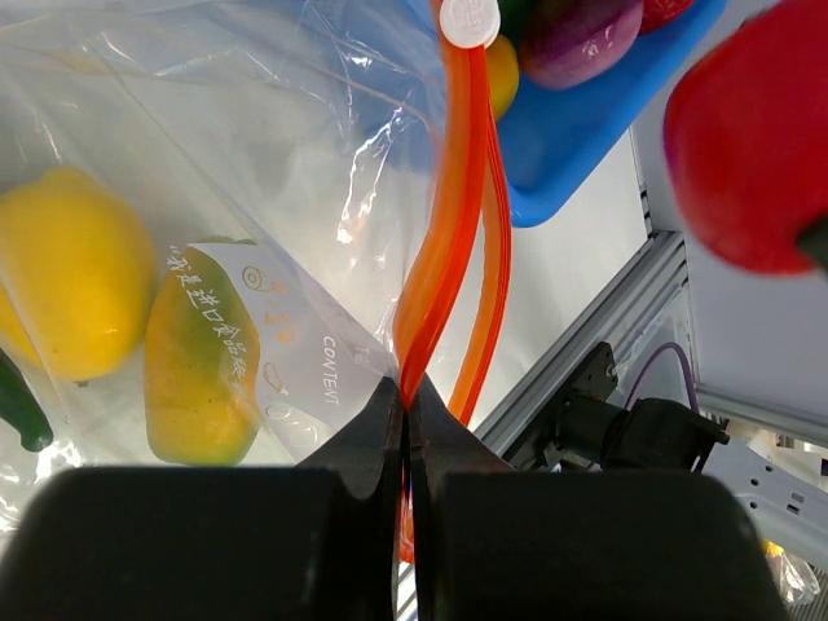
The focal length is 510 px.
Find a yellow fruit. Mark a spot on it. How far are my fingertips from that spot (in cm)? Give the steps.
Where the fingertips would meet: at (409, 380), depth ≈ 14.9 cm
Yellow fruit: at (93, 278), depth ≈ 22.4 cm
Ahead = object depth - fingertip depth = 22.4 - 14.9 = 7.5 cm
Right of the fingertips ≈ -14.3 cm
Down from the fingertips ≈ -3.6 cm
Straight-line distance = √(ahead² + right² + down²) = √(7.5² + (-14.3)² + (-3.6)²) = 16.5 cm
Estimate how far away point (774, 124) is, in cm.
13.4
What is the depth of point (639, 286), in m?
0.61
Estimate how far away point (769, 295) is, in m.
0.64
